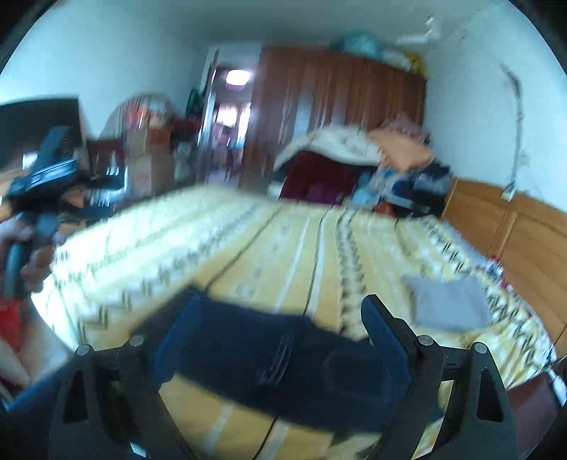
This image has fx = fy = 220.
[request] Work out how far the brown wardrobe near column 337, row 106 is from the camera's viewpoint. Measure in meters. Leave out the unit.
[reply] 1.9
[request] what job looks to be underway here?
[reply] Looks like someone is folding or sorting clothes on a bed.
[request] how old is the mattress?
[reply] can't tell from a photo
[request] Less than 0.54 m between the lens and pixel column 151, row 209?
[reply] No.
[request] Along the camera's viewing axis, how much farther is pixel column 198, row 132 than the spot near column 450, row 304 (meters)? Leave out the unit.
[reply] 1.7
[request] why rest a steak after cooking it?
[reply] so it keeps its juices
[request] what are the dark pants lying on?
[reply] the striped bedsheet
